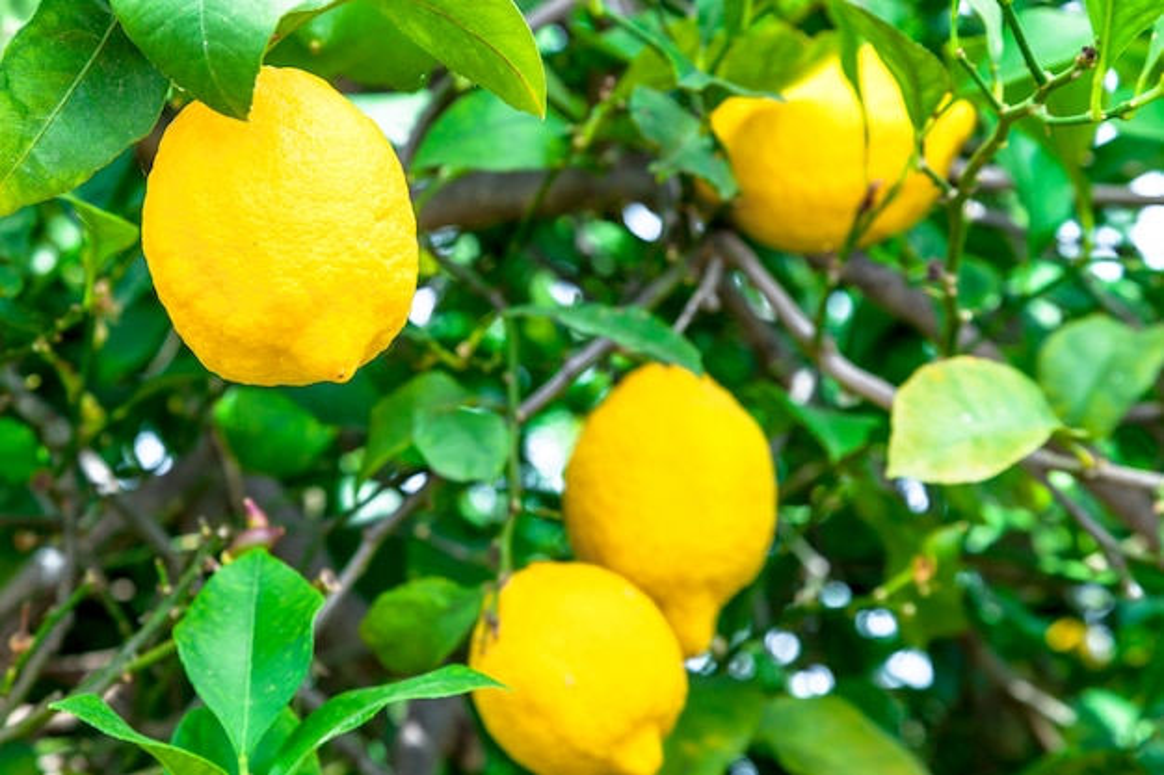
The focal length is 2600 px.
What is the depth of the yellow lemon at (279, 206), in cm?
68.1
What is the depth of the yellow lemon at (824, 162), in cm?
95.1
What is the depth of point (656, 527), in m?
0.869
